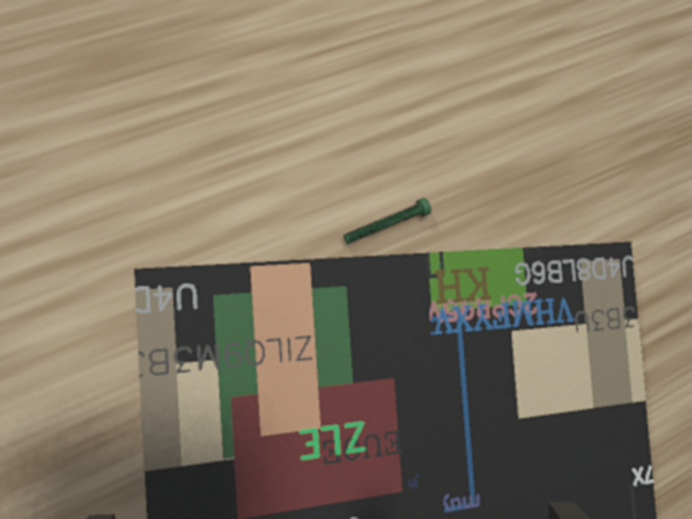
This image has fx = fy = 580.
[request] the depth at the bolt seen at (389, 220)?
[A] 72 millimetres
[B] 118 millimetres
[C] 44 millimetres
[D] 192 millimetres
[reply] D
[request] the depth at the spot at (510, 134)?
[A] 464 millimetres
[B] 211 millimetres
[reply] B
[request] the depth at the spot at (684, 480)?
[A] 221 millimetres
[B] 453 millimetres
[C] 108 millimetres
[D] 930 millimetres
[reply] A
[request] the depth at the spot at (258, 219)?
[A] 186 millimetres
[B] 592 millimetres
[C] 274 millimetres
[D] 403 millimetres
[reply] A
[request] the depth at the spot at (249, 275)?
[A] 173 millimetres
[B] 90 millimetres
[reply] A
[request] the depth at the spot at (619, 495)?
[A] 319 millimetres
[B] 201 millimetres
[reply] B
